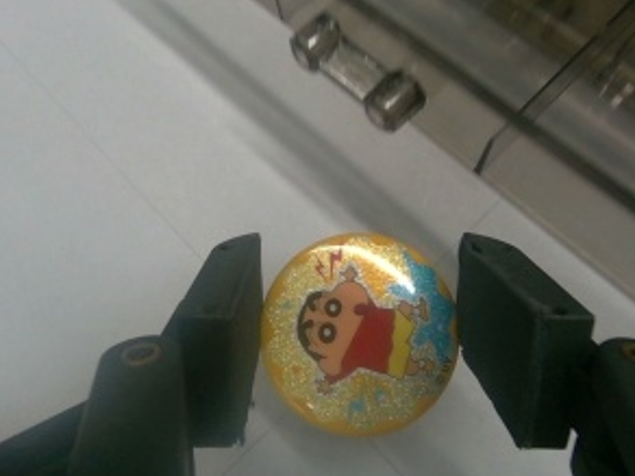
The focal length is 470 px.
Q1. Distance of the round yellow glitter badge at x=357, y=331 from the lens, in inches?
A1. About 3.4 in

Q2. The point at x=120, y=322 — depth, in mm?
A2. About 142 mm

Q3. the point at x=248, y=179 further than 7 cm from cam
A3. Yes

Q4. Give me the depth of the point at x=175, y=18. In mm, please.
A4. About 183 mm

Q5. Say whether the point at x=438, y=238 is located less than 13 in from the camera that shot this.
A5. Yes

